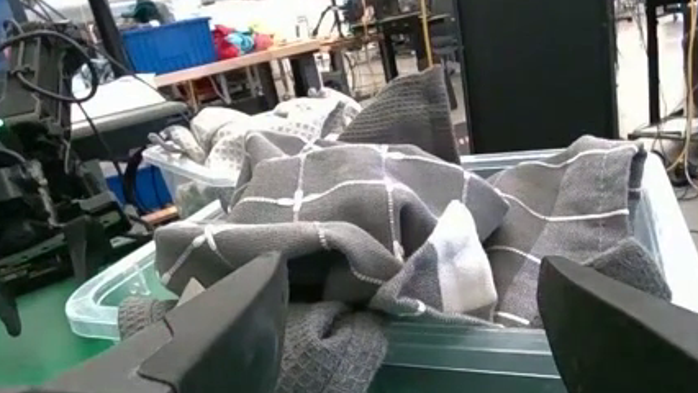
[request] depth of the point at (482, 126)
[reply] roughly 2.09 metres
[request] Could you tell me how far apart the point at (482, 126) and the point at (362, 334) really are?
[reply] roughly 2.03 metres
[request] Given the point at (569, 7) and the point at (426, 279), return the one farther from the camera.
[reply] the point at (569, 7)
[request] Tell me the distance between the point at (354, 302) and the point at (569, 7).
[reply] roughly 1.93 metres
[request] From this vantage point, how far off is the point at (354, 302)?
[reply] roughly 0.16 metres
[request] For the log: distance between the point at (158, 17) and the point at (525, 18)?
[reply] roughly 1.43 metres
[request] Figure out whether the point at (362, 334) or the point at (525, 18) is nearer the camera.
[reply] the point at (362, 334)
